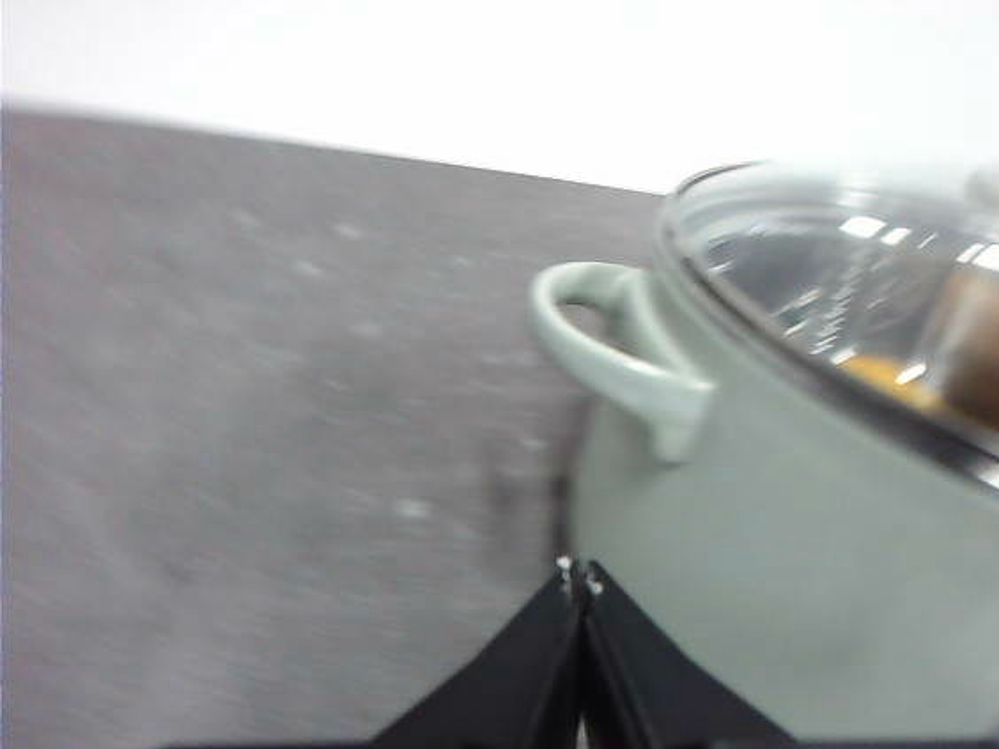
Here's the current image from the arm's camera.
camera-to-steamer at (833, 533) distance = 18.2 centimetres.
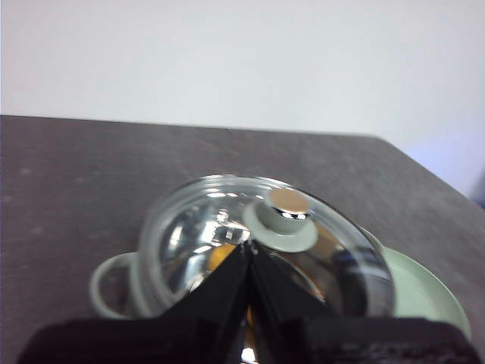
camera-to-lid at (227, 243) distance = 38.8 centimetres.
